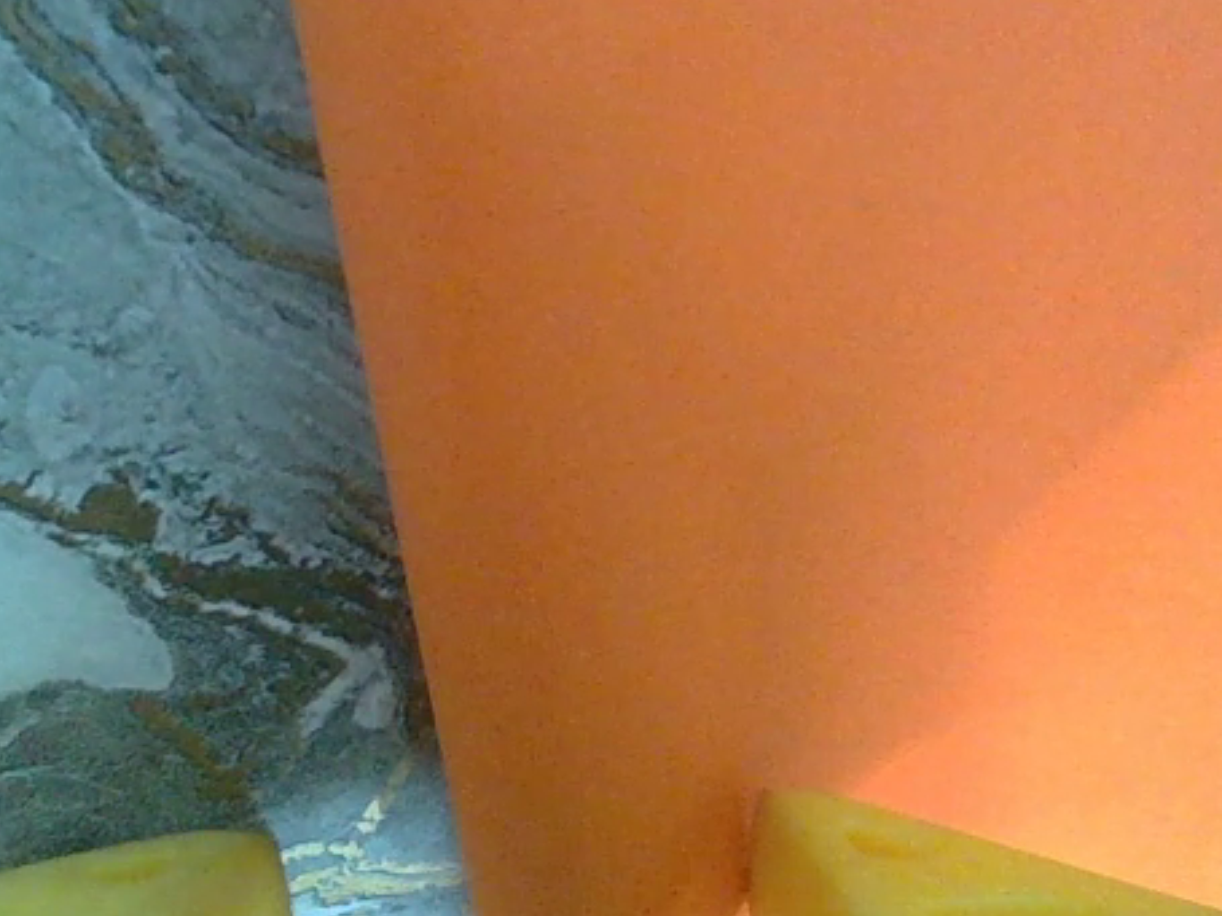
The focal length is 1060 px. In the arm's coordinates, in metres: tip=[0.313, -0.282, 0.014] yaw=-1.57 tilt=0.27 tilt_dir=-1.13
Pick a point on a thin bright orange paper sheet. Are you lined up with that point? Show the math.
Thin bright orange paper sheet: pixel (828, 184)
Where the gripper would land: (490, 852)
Offset right in the picture ≈ 0.025 m
Offset up in the picture ≈ 0.057 m
Picture right, in the arm's axes = (cos(yaw), sin(yaw)) = (cos(-1.57), sin(-1.57)) = (0.001, -1.000)
Picture up, in the arm's axes = (-sin(yaw), cos(yaw)) = (1.000, 0.001)
Move = offset right × picture right + offset up × picture up = 0.025 × (0.001, -1.000) + 0.057 × (1.000, 0.001) = (0.057, -0.025) m
Goal = tip + move = (0.313, -0.282) + (0.057, -0.025) = (0.370, -0.307) m
Length of the move = √(0.057² + (-0.025)²) = 0.062 m
Lined up (within 0.02 m)? 0.062 ≥ 0.02, so no
